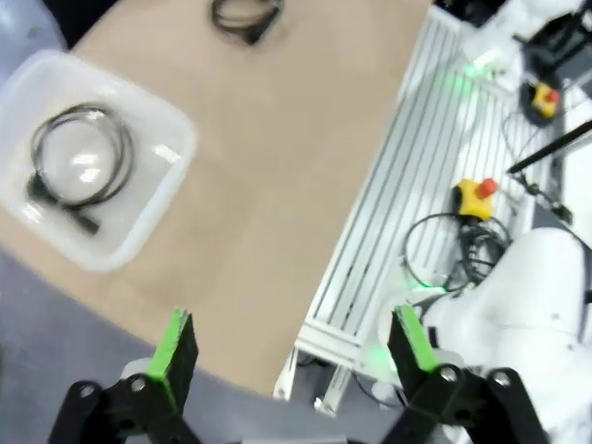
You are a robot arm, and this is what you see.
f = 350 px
The spot at pixel x=438, y=320 — depth, in centimeters?
=> Approx. 48.6 cm.
How far away from the viewer does the spot at pixel x=66, y=412 sit, in centimeters?
=> Approx. 7.2 cm.
Distance of the spot at pixel x=235, y=415 relative to the spot at pixel x=438, y=320, in centimeters?
=> Approx. 108.0 cm.
Out of the spot at pixel x=290, y=49 and the tub coil @ x=80, y=167, which one is the farther away?
=> The spot at pixel x=290, y=49.
